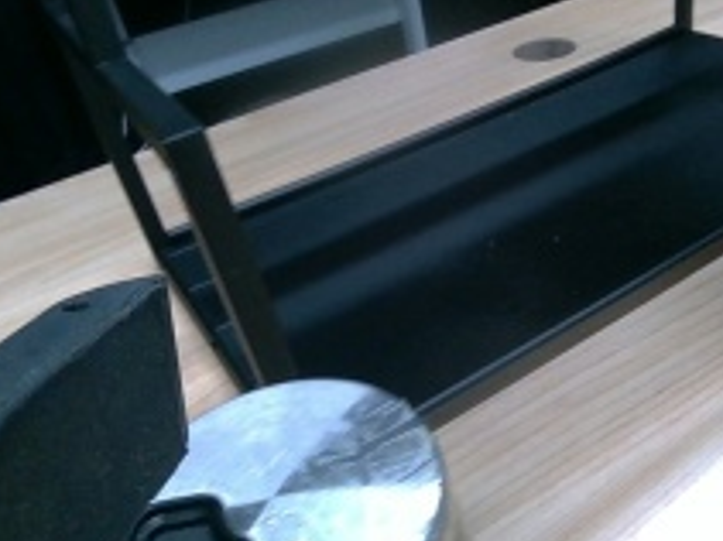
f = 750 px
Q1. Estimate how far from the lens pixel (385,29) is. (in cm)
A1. The z-distance from the camera to pixel (385,29) is 210.8 cm.

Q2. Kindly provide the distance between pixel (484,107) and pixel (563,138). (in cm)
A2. The direct distance between pixel (484,107) and pixel (563,138) works out to 6.6 cm.

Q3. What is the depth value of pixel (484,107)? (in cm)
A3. Pixel (484,107) has a depth from the camera of 46.2 cm.

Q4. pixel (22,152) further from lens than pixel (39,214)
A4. Yes

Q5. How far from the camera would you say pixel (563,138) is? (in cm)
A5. From where the picture was taken, pixel (563,138) is about 41.4 cm away.

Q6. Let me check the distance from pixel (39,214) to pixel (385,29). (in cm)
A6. The real-world distance between pixel (39,214) and pixel (385,29) is approximately 175.0 cm.

